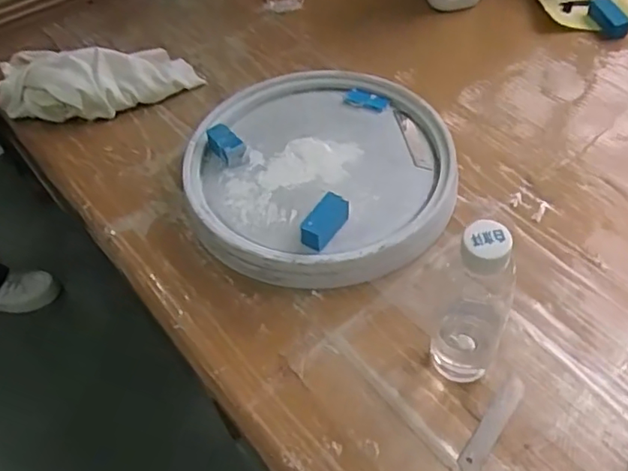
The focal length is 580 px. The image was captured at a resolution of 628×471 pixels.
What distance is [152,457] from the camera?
1252 mm

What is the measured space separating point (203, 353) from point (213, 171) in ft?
0.731

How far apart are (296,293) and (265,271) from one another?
3.7cm

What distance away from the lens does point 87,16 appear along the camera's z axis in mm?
921

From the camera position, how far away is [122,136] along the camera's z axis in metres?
0.746

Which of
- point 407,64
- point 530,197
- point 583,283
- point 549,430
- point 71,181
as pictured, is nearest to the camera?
point 549,430

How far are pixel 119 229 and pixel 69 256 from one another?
1032mm

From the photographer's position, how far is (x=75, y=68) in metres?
0.731

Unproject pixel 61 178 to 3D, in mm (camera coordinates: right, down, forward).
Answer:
(-297, -67, 706)

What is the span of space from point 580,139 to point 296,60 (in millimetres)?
398

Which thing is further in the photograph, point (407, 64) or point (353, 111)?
point (407, 64)

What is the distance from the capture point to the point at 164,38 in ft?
2.903

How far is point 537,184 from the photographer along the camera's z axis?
0.641 metres

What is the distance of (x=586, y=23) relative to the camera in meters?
0.831

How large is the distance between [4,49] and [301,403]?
0.741 metres

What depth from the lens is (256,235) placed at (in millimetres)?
606

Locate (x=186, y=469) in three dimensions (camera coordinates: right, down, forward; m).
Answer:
(-0.272, 0.501, 1.266)

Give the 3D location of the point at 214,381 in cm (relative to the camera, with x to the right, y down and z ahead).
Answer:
(-8.9, 13.0, 52.6)

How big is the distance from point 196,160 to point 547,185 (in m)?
0.394

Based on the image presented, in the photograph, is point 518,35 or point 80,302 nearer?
point 518,35

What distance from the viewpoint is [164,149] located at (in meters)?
0.722

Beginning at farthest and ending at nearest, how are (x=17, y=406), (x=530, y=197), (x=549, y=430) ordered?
(x=17, y=406)
(x=530, y=197)
(x=549, y=430)

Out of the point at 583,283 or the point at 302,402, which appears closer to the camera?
the point at 302,402
